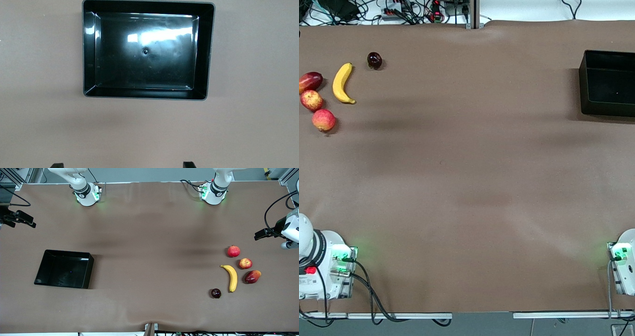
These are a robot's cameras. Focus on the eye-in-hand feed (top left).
From the wrist camera view, is the black box near (146,2) on the gripper's left side? -> no
How far must the jaws travel forward to reach the level of the black box near (146,2)? A rough figure will do. -> About 351 millimetres, forward only.
Report the black box near (146,2)'s offset above or below the gripper's aim line in the gripper's own frame. A rough figure will do. -> About 239 millimetres up.
